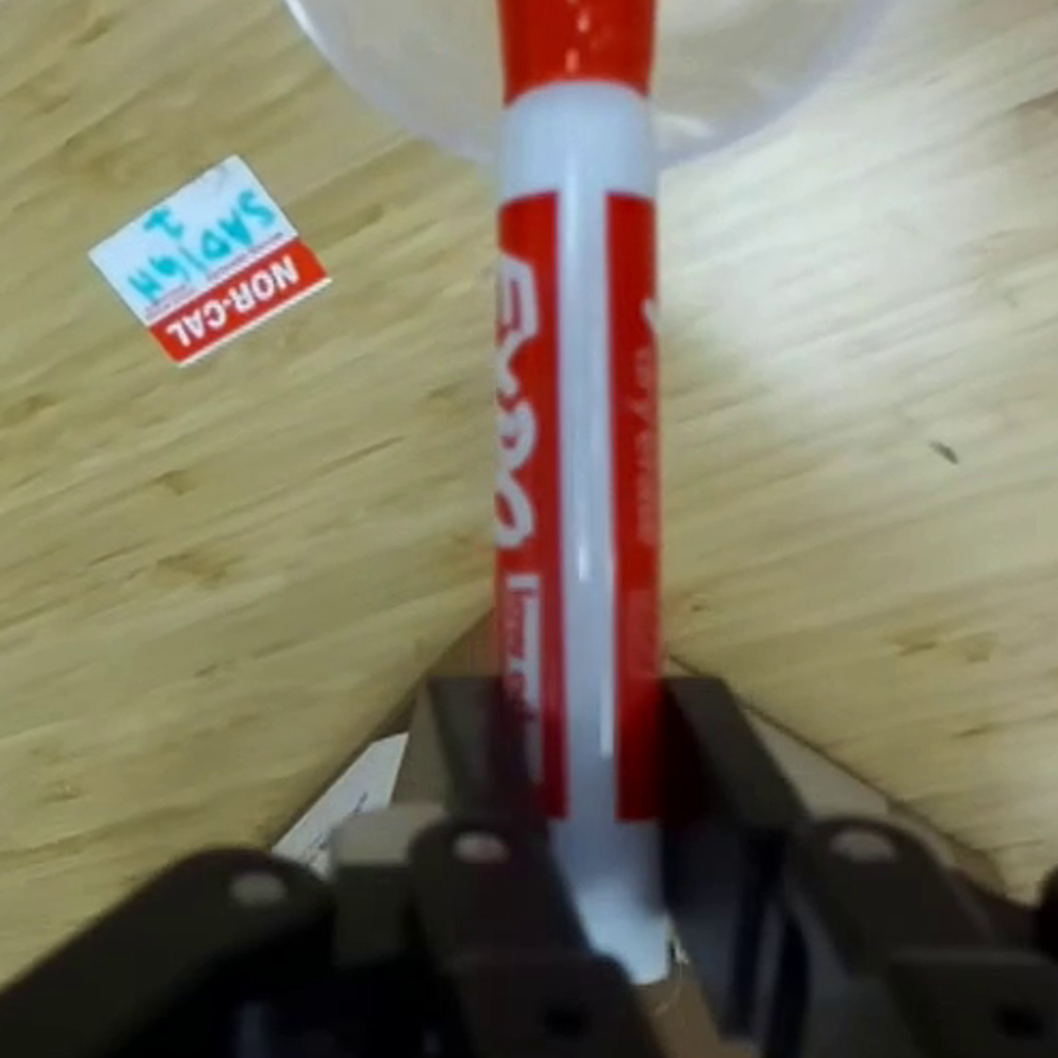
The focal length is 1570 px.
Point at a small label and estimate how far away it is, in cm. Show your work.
Position in the image: (206, 266)
Edges: (164, 199), (249, 325)
Apparent size = sqrt((249 - 164)^2 + (325 - 199)^2) = 152 px
True size ≈ 3.7 cm
Distance from the camera = focal length * true size / apparent size = 1570 * 3.7 / 152 = 38.2 cm
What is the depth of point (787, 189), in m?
0.335
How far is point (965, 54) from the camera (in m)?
0.309
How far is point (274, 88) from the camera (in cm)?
34.9
